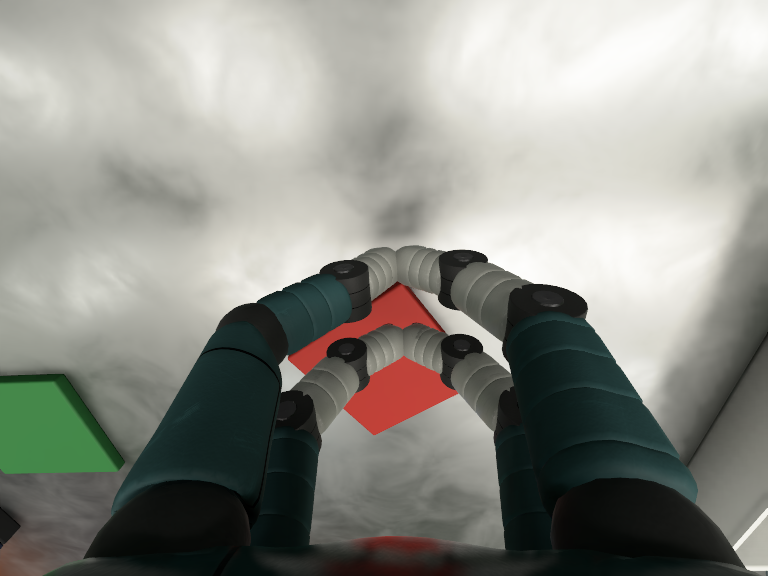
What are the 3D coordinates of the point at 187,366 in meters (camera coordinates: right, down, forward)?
(-0.148, 0.059, 0.241)

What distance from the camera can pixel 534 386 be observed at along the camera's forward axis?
0.058 m

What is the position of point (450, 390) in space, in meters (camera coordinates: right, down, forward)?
(0.049, 0.075, 0.233)

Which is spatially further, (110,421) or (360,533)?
(360,533)

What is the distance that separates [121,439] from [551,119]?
0.404 meters

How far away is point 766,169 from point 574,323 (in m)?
0.201

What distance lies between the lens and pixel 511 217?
183 mm

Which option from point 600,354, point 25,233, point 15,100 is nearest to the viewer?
point 600,354

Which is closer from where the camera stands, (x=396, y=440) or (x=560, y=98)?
(x=560, y=98)

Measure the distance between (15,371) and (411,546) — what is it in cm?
36.0

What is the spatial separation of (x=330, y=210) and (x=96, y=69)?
127 mm

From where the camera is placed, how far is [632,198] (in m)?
0.177

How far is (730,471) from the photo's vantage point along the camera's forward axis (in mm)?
242

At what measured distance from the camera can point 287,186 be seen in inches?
6.99

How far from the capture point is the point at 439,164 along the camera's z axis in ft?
0.560

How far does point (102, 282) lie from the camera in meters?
0.208

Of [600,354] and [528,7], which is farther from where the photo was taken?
[528,7]

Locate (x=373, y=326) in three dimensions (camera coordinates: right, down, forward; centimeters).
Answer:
(-0.7, 2.5, 20.8)

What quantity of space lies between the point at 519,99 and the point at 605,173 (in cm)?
6.3

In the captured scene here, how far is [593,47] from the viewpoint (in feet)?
0.479

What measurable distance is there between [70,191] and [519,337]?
0.245 m

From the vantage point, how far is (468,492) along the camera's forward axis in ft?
1.013

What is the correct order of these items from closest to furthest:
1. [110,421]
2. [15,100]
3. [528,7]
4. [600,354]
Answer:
[600,354], [528,7], [15,100], [110,421]
